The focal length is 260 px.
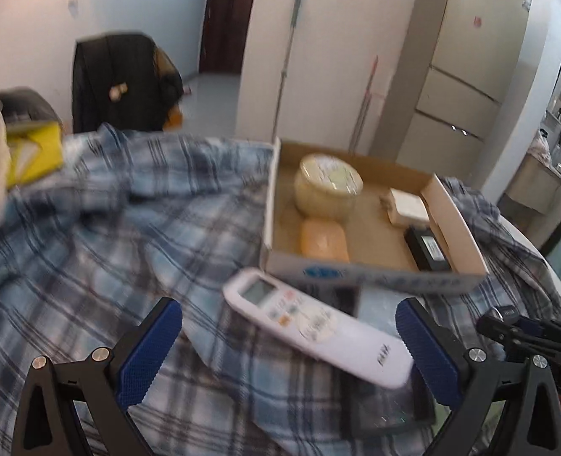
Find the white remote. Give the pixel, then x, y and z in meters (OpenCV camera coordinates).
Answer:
[315, 325], at (0.023, 0.066, 0.164)

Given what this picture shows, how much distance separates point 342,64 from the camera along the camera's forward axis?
1.322 meters

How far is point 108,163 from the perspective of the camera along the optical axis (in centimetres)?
26.1

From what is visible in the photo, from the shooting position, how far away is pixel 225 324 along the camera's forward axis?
18.1 cm

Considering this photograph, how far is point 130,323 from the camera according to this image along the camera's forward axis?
0.514ft

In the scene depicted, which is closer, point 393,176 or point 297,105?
point 393,176

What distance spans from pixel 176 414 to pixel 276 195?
240mm

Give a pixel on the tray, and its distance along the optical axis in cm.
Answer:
(374, 275), 20.5 cm

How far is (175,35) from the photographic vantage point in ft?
7.915

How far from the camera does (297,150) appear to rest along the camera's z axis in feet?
1.091

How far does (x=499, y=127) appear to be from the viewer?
1142 millimetres

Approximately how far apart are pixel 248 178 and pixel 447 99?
1227 mm

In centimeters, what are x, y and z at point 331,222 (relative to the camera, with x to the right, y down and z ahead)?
(5.0, -0.5, 25.2)

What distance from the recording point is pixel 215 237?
0.242m

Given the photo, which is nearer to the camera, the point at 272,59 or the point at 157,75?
the point at 157,75

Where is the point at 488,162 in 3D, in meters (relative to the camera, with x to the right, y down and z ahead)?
(1.399, -0.443, 1.282)

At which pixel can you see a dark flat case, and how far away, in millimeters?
(391, 412), 142 millimeters

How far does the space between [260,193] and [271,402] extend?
0.224m

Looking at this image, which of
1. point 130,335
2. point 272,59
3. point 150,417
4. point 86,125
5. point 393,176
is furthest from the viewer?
point 272,59

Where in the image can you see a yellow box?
(33, 151)

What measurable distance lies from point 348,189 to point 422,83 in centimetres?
116.4
